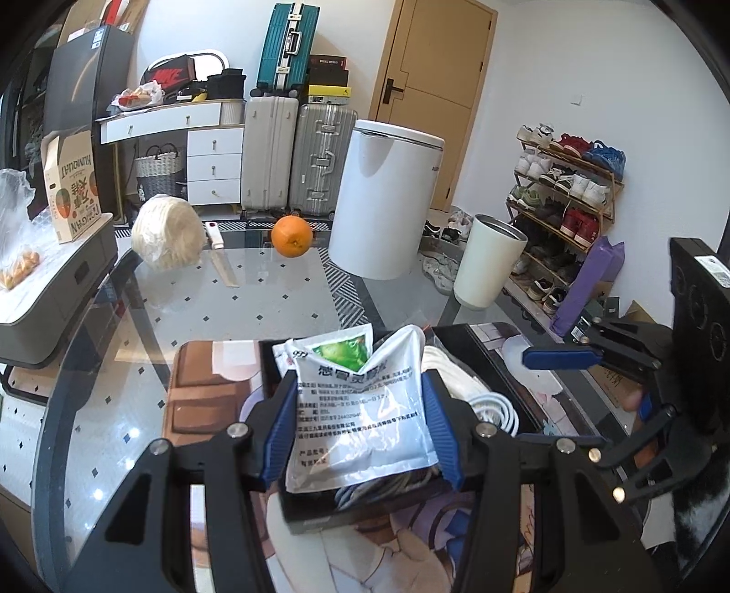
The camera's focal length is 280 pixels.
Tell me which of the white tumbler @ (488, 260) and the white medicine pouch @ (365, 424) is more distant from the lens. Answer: The white tumbler is more distant.
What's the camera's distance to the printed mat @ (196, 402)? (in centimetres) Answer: The camera is 19.8 centimetres from the printed mat @ (196, 402).
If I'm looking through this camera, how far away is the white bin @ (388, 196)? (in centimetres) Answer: It's 35.0 centimetres away.
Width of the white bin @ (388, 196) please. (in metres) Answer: 0.134 metres
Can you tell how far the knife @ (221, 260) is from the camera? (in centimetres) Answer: About 37.8 centimetres from the camera.
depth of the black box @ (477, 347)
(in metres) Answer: 0.220 metres.
